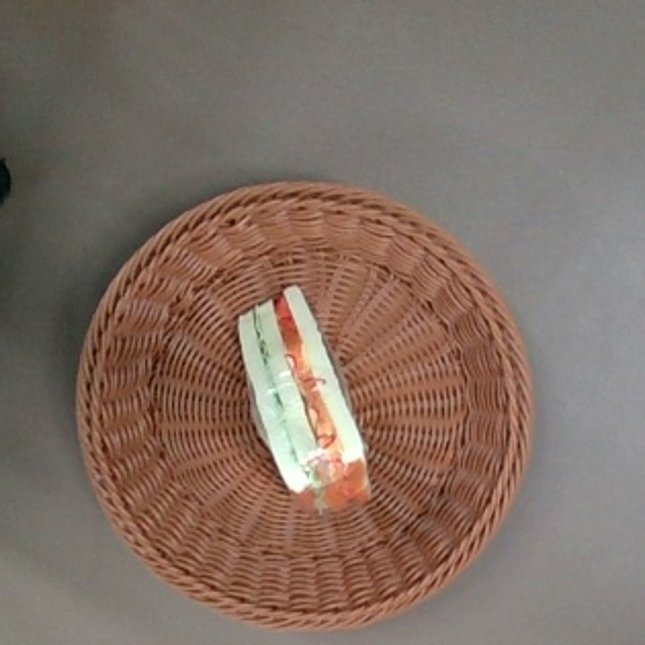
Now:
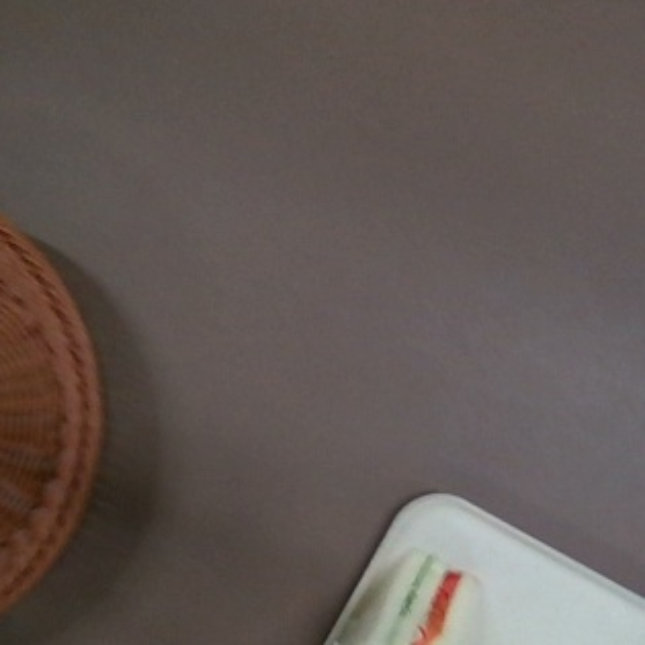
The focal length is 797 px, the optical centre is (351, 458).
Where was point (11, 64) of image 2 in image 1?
[476, 78]
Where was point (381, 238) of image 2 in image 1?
out of view
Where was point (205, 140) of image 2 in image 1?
out of view
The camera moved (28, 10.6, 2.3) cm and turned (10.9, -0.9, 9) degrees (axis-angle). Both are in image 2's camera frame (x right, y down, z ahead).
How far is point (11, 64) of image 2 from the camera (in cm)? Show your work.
In image 1: (476, 78)
Lens distortion: small
Without the rotation = (476, 78) rotated by (-10.9, 0.9, -9) degrees = (434, 235)
Parallax in x = 434 - 11 = 423 px
Pixels from centre = 434 - 351 = 83 px
Depth = (focal length * move right - pixels from centre * move ahead) / parallax = (797 * 28 - 83 * 2.3) / 423 = (22316 - 190.9) / 423 = 22125.1 / 423 = 52.3 cm
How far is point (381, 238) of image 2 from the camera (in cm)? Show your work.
In image 1: out of view, so can't triangulate
Depth ~ 51.6 cm
